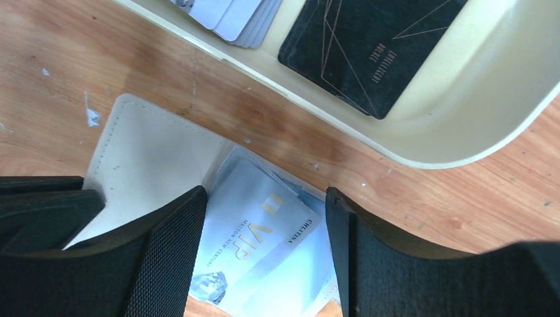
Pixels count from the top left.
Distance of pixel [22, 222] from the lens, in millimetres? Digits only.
104
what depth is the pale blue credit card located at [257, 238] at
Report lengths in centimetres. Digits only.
15.6
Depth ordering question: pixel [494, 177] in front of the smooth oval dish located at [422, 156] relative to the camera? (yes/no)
no
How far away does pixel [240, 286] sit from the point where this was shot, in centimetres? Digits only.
17.0
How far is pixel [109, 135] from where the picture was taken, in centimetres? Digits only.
13.5
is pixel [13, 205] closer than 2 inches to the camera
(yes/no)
no
